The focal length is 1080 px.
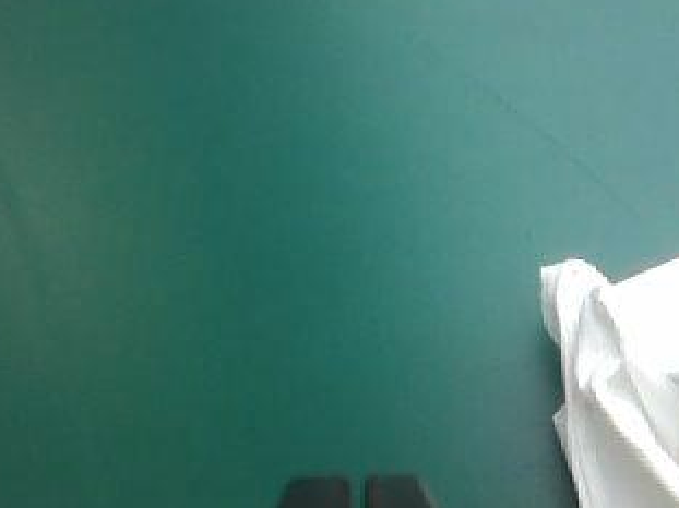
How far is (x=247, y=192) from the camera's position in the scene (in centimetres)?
45.2

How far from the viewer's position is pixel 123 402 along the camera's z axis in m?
0.434

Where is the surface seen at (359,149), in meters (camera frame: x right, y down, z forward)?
(0.008, -0.044, 0.449)

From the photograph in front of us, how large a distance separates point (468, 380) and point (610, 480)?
65 millimetres

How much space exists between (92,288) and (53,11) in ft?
0.446

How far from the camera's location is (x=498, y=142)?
1.436ft

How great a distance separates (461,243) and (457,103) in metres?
0.061

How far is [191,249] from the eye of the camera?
0.449 metres

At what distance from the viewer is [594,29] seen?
0.445 metres

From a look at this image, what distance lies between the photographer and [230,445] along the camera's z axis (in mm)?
420

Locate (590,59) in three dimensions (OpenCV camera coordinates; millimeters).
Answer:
(102, -79, 441)

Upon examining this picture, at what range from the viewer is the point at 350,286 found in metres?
0.431

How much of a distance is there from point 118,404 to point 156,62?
0.501 ft

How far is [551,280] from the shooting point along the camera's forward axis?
405mm

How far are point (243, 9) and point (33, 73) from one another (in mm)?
99

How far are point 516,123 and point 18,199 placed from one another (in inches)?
8.48

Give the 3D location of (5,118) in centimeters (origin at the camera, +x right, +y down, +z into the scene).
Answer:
(-14.9, -6.0, 48.5)

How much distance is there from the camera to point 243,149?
0.459m
